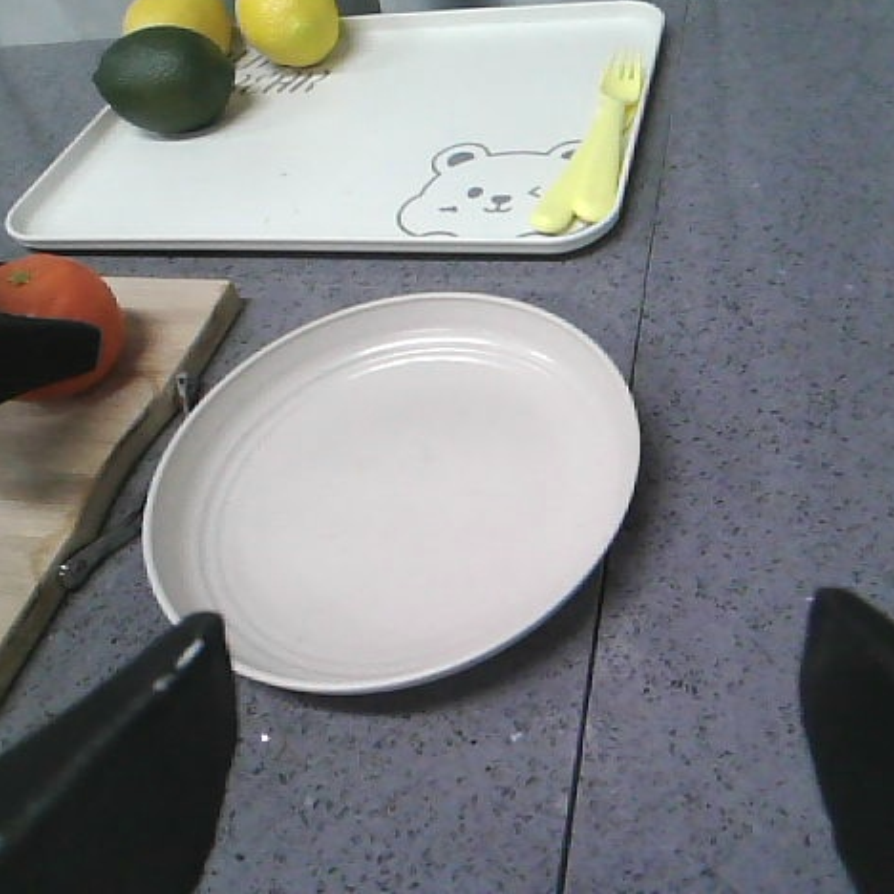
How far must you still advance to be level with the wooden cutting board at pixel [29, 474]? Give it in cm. I'd say 28.0 centimeters.
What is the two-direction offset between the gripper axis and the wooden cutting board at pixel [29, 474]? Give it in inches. Go 8.5 inches left and 3.9 inches down.
